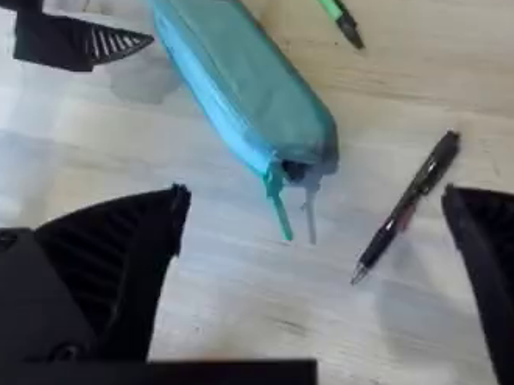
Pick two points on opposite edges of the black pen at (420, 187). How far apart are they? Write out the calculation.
True size ~ 14.5 cm
Endpoints: (356, 283), (457, 133)
Size in the image = sqrt((457 - 356)**2 + (283 - 133)**2) = 181 px
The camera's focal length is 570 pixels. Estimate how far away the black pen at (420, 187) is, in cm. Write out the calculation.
Distance from the camera = focal length * true size / size in the image = 570 * 14.5 / 181 = 45.7 cm
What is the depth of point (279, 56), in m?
0.49
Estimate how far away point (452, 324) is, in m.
0.43
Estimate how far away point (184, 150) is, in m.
0.53
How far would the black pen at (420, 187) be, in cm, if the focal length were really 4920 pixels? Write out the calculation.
Distance from the camera = focal length * true size / size in the image = 4920 * 14.5 / 181 = 394.1 cm
